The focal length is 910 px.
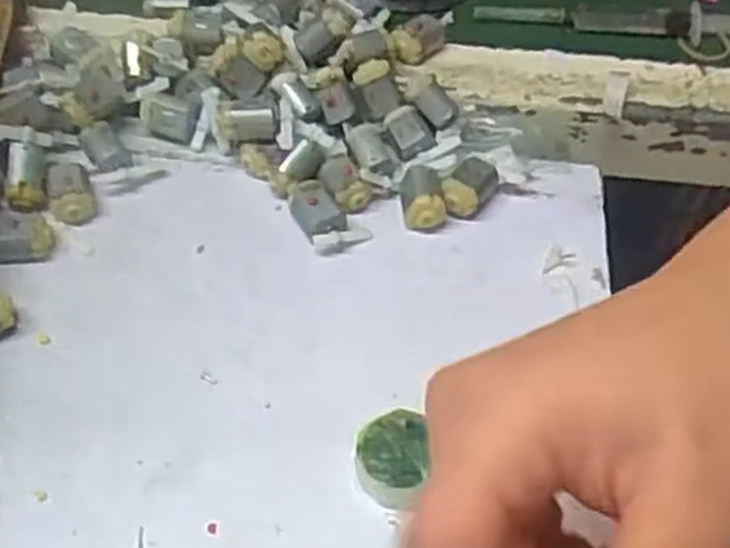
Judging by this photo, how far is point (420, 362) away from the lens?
1.240 ft

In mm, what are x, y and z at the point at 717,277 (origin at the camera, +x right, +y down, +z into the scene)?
(87, 1, 226)

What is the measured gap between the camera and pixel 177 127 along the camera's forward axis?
445 mm

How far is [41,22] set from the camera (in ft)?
1.580

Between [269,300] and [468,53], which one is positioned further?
[468,53]

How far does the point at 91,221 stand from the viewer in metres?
0.412

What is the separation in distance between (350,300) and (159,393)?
9.2 cm

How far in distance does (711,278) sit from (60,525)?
23.6cm

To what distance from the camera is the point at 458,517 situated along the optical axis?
0.192m

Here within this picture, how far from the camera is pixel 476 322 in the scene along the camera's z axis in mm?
393

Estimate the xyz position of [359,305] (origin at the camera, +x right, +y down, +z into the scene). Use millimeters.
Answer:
(-2, 14, 396)

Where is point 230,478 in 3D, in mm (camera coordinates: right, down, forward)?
(-51, 77, 340)

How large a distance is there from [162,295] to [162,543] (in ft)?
0.366

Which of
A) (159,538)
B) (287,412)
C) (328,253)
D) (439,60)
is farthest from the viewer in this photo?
(439,60)

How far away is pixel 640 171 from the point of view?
1.614 ft

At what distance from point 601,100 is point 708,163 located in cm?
7.0

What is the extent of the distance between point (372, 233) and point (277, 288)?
0.055 metres

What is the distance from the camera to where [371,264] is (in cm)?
41.2

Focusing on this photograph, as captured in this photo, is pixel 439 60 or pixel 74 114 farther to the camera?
pixel 439 60

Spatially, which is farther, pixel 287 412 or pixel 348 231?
pixel 348 231

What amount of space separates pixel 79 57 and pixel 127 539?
24.6 cm

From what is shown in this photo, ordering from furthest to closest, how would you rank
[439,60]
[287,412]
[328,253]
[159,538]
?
[439,60] > [328,253] > [287,412] > [159,538]

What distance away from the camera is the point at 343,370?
0.374 meters
